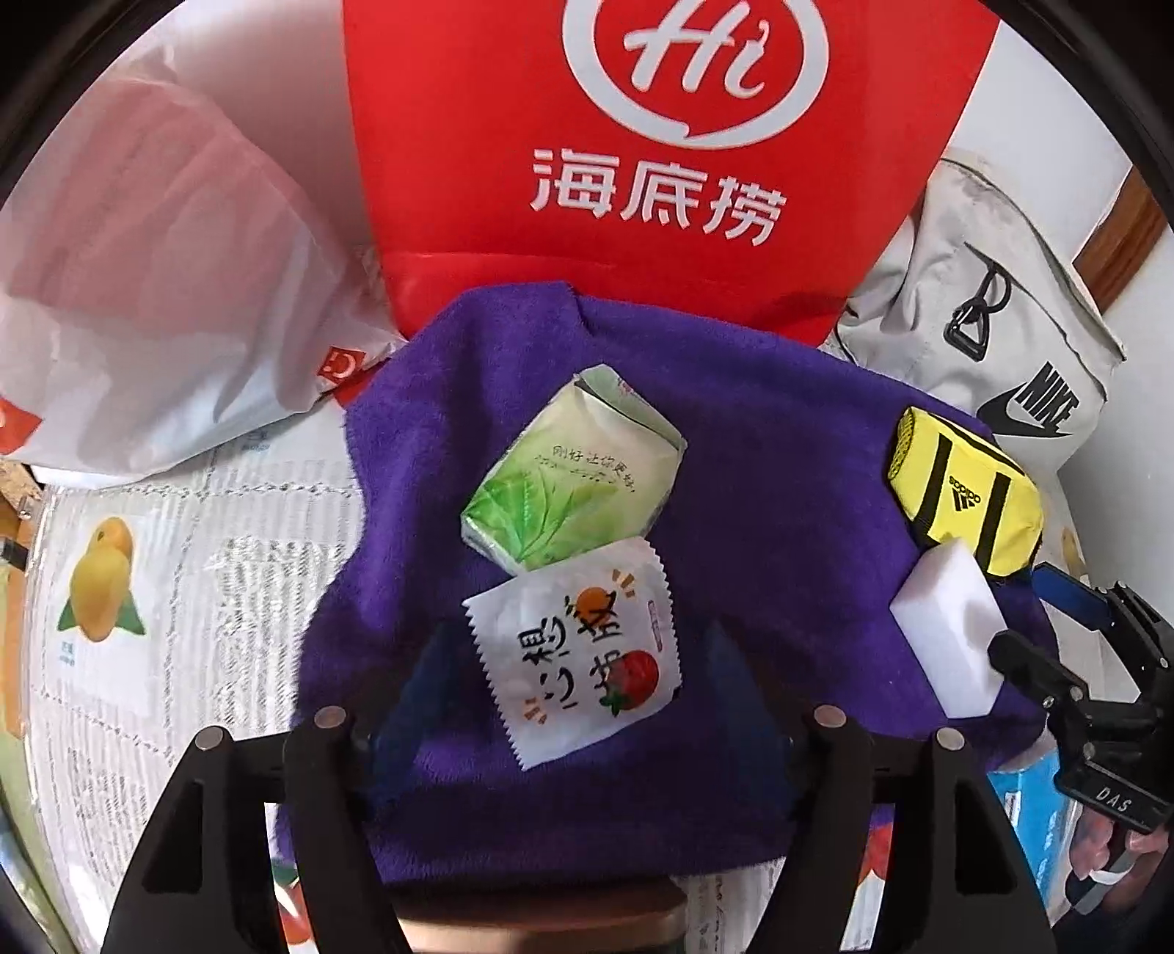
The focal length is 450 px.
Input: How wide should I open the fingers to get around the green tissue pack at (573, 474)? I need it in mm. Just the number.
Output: 52
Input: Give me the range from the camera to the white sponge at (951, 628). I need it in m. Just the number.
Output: 0.145
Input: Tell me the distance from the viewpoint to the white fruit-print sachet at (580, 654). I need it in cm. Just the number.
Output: 12.8
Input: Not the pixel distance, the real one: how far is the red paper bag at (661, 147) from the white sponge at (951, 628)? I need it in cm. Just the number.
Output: 22.5
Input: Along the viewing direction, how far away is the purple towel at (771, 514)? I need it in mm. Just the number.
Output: 186
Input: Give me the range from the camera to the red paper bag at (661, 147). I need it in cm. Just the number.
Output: 11.5
